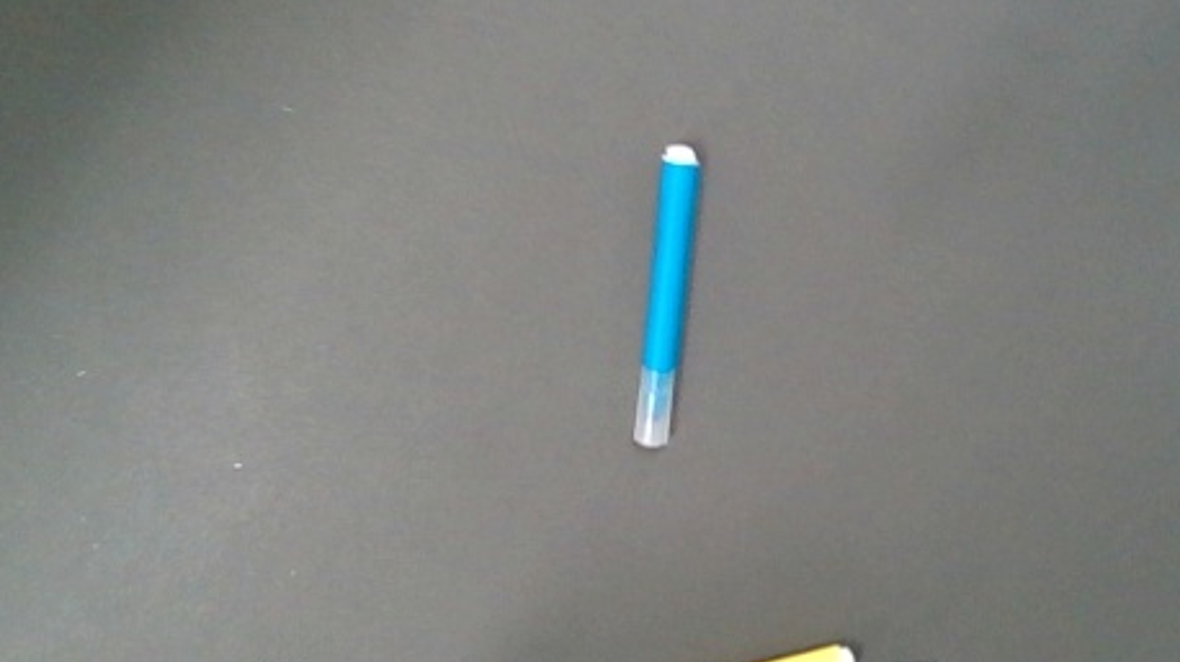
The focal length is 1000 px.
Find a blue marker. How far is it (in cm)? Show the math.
Pixel: (678, 179)
Endpoints: (650, 447), (683, 145)
Size in the image = √((683 - 650)² + (447 - 145)²) = 304 px
True size ≈ 13.7 cm
Distance from the camera = focal length × true size / size in the image = 1000 × 13.7 / 304 = 45.1 cm
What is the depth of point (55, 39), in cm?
42.7
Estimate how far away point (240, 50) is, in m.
0.428
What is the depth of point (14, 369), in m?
0.458
